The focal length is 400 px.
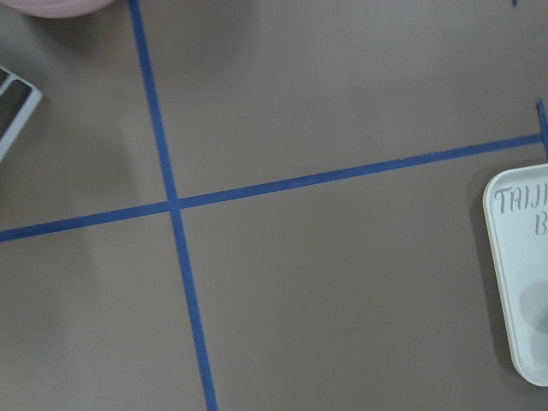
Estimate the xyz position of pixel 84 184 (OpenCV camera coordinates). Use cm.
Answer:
(-18.2, -2.2, 38.0)

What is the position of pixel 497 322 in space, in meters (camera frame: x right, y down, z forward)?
(0.235, 0.121, 0.418)

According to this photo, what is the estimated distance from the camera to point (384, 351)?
15.88 inches

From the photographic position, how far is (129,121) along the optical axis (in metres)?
0.388

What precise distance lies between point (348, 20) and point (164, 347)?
1.246 ft

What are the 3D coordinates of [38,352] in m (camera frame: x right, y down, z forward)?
(-0.218, 0.134, 0.368)

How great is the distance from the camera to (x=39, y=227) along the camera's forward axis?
374 millimetres

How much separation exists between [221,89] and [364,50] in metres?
0.156

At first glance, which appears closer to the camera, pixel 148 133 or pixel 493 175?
pixel 148 133

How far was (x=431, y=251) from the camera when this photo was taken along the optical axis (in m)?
0.415

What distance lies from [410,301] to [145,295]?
0.868ft

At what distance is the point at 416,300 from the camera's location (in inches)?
16.14

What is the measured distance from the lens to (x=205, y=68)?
0.399 metres

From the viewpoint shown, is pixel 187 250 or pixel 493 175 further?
pixel 493 175

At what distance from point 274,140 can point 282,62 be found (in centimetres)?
8.2

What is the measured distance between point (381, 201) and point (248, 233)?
0.462 feet

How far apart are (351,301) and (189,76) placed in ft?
0.913

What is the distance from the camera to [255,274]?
0.394 m

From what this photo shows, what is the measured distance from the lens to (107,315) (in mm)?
376

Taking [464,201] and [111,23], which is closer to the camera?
[111,23]

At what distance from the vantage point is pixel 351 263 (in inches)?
15.93
